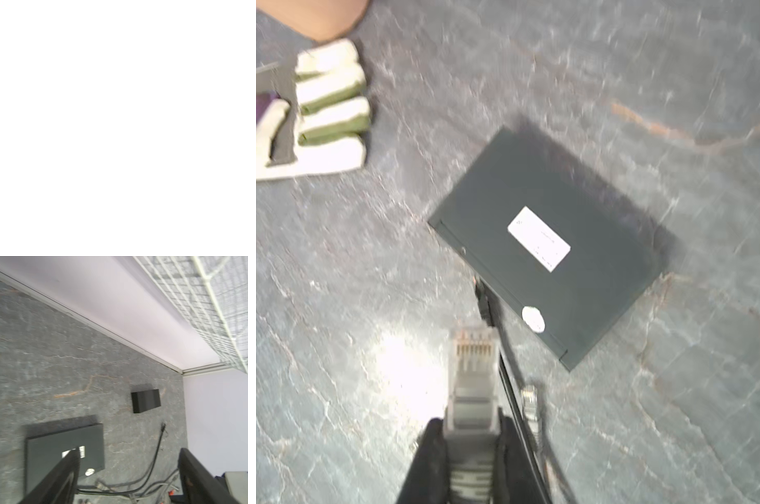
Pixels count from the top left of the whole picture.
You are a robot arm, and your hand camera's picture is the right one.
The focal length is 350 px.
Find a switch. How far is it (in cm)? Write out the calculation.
Position in the image: (550, 252)
Opposite edges: (471, 165), (626, 311)
Span in the image = √((626 − 471)² + (311 − 165)²) = 213 px
Physical span ≈ 15.7 cm
Distance = focal length × physical span ÷ span in the image = 350 × 15.7 ÷ 213 = 25.8 cm
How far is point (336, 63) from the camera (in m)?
0.37
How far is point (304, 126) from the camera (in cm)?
37.4
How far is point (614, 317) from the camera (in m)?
0.24
